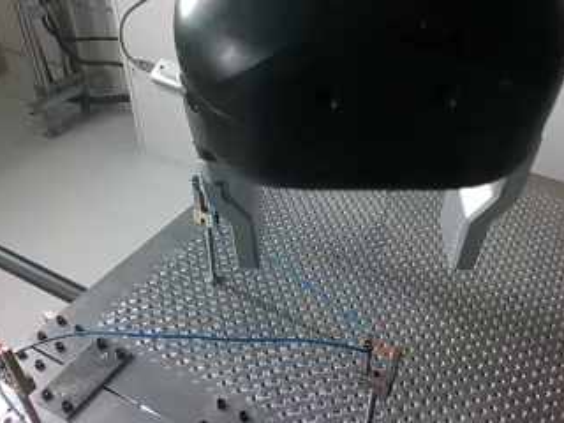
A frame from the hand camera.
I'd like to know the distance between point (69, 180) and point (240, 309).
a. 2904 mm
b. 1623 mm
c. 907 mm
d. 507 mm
b
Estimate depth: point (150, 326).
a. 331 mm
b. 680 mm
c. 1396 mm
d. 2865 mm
b
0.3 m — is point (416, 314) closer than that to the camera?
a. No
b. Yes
a
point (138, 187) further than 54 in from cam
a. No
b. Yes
b
